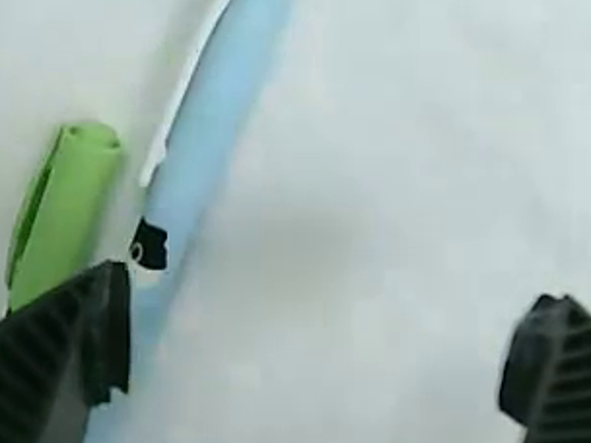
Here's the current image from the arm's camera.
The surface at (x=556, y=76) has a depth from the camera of 0.179 m.
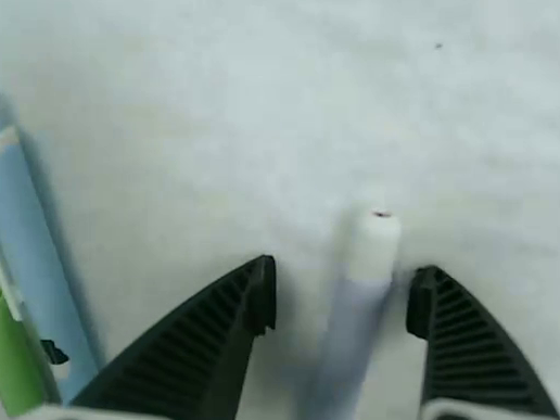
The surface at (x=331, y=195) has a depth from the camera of 0.127 m.
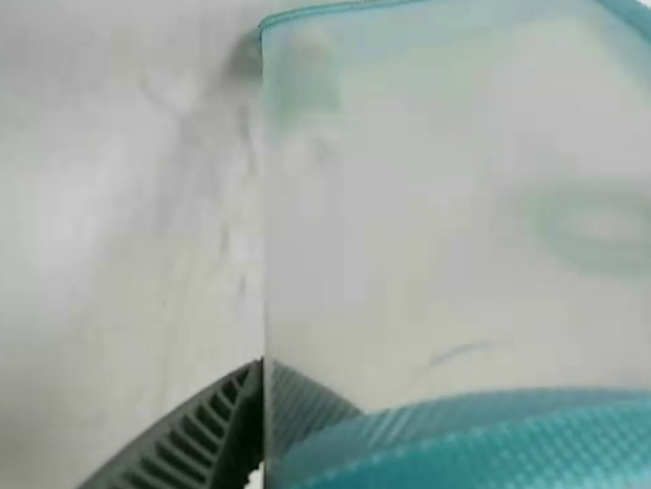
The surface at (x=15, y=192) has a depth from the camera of 0.245 m.
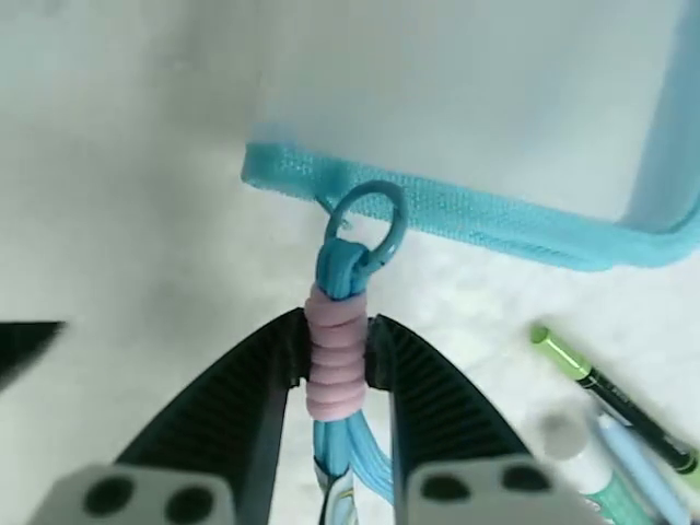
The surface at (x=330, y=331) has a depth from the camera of 0.133 m.
